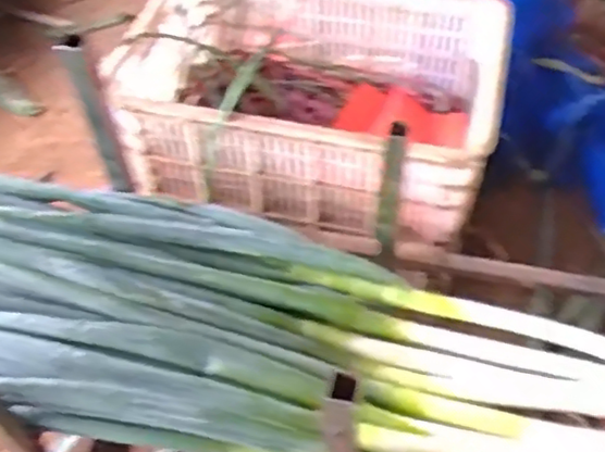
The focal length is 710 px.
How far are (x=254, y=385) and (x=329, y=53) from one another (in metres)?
0.657

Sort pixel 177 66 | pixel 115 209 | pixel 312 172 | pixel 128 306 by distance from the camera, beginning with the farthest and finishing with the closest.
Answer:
1. pixel 177 66
2. pixel 312 172
3. pixel 115 209
4. pixel 128 306

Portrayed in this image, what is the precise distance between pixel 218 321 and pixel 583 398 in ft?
1.294

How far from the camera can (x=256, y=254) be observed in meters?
0.834

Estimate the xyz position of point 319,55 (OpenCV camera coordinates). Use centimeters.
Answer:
(2.8, -28.6, 118.4)

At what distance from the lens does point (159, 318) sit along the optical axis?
2.435 feet

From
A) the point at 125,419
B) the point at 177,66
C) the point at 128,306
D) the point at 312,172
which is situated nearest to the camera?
the point at 125,419

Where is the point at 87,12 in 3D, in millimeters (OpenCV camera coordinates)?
(-506, -504, 1659)

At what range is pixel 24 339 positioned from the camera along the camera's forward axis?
741 mm

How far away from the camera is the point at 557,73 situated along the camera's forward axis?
1.260 metres

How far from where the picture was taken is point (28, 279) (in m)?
0.790

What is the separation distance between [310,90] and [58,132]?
50.6 cm

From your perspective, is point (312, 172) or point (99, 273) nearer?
point (99, 273)

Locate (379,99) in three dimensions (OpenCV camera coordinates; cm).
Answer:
(12.7, -21.0, 116.8)

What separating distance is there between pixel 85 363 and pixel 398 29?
690mm

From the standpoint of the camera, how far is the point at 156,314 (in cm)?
74.5

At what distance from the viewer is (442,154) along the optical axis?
0.825 m

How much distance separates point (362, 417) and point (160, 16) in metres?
0.705

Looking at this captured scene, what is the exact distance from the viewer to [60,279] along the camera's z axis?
30.69 inches

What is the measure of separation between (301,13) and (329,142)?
27.9 cm

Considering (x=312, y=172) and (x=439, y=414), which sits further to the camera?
(x=312, y=172)

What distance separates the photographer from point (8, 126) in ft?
4.571

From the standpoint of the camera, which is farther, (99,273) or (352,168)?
(352,168)
